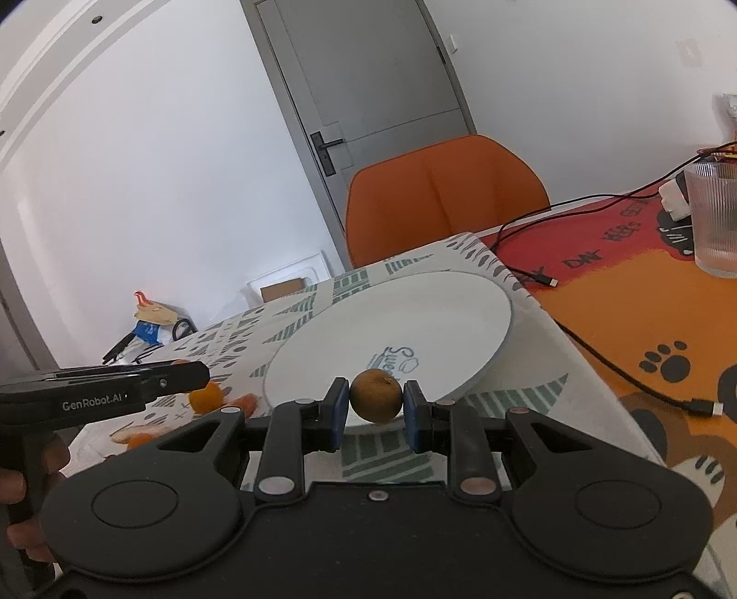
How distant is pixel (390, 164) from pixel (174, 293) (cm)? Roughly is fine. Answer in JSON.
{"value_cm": 162}
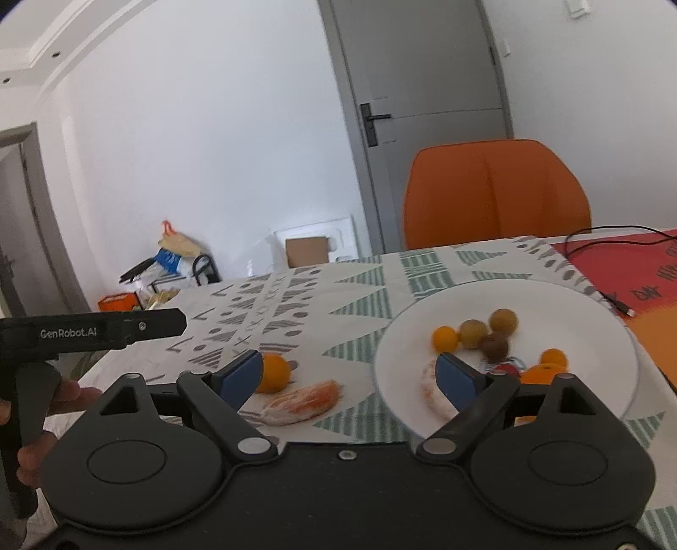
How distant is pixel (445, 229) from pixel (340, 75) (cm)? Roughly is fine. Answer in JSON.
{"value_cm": 120}
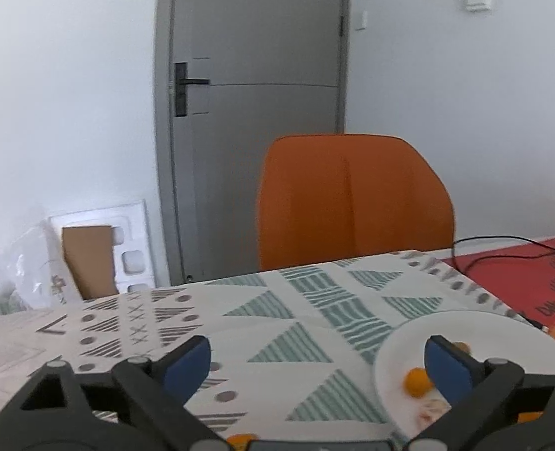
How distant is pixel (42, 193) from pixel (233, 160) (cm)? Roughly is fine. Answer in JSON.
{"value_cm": 89}
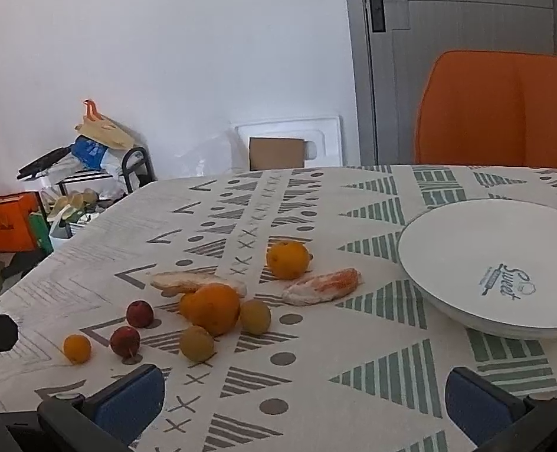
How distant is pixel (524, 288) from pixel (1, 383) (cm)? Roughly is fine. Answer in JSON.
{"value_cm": 46}
